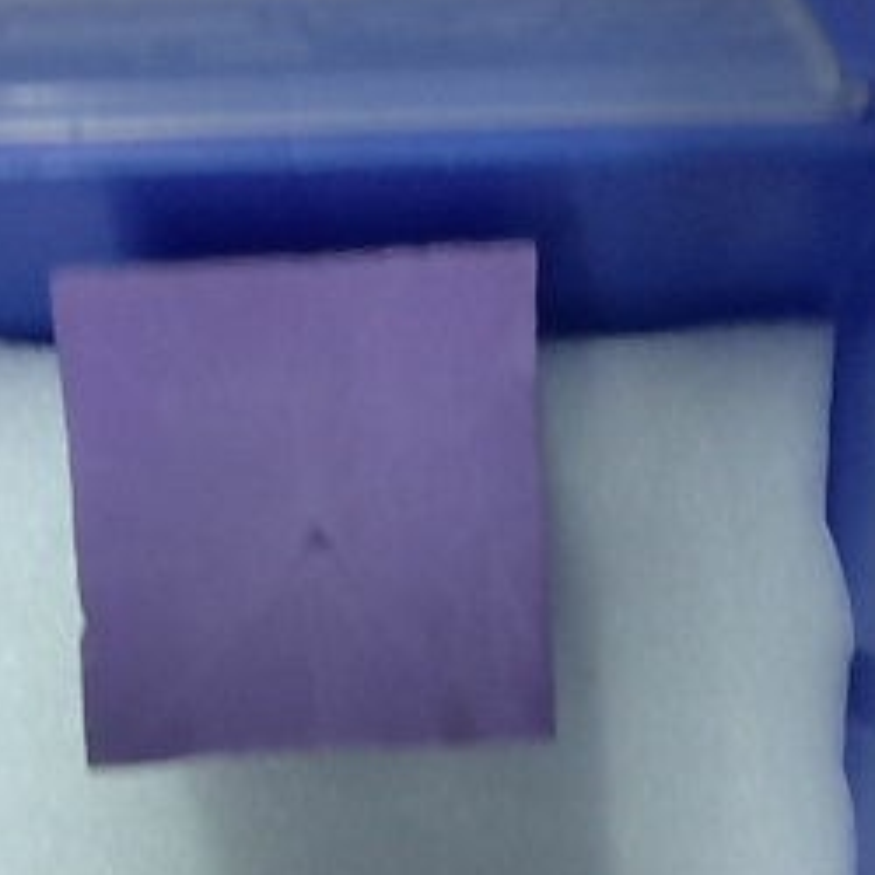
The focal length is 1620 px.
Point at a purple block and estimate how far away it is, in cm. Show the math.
Pixel: (306, 446)
Endpoints: (292, 259), (322, 745)
Size in the image = √((322 - 292)² + (745 - 259)²) = 487 px
Real size ≈ 6.1 cm
Distance from the camera = focal length × real size / size in the image = 1620 × 6.1 / 487 = 20.3 cm
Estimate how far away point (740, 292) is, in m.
0.254
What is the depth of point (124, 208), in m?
0.229
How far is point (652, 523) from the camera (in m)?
0.261
